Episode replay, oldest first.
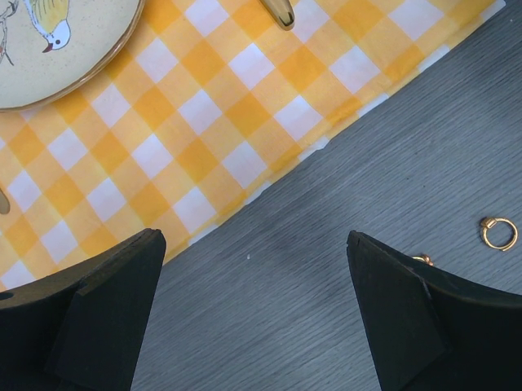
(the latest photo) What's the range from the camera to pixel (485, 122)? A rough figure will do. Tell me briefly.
Roughly 8 inches.

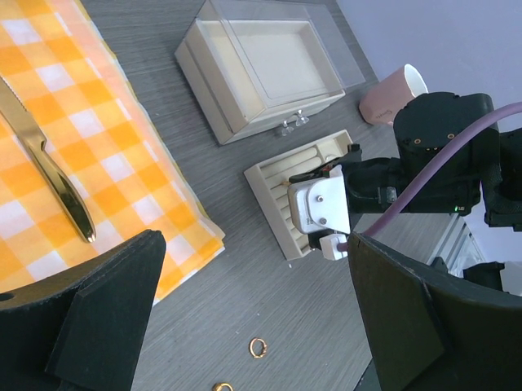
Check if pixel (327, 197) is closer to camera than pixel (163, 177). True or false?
True

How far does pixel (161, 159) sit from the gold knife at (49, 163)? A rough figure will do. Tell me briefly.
Approximately 4 inches.

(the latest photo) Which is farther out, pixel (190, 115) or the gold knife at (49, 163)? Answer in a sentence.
Pixel (190, 115), it's more distant.

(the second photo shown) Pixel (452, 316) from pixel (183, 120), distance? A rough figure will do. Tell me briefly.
Straight line: 15 inches.

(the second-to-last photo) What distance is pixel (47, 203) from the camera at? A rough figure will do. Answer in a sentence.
That's 10 inches.

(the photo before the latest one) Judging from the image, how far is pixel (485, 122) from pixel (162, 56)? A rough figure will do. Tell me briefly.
About 9 inches apart.

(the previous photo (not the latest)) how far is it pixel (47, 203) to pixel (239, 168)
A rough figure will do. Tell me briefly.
About 6 inches.

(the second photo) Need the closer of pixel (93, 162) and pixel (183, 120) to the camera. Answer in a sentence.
That would be pixel (93, 162).

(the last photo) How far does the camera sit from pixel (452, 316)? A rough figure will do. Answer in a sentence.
I'd estimate 3 inches.

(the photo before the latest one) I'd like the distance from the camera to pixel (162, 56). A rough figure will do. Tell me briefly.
Estimated at 9 inches.

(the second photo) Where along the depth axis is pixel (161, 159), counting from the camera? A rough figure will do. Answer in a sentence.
Pixel (161, 159) sits about 14 inches away.

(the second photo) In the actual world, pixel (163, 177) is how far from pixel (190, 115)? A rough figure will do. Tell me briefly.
Estimated: 4 inches.

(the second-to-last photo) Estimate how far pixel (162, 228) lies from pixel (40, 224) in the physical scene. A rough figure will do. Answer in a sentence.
My estimate is 4 inches.

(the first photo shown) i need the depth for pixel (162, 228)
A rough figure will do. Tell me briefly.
9 inches, roughly.

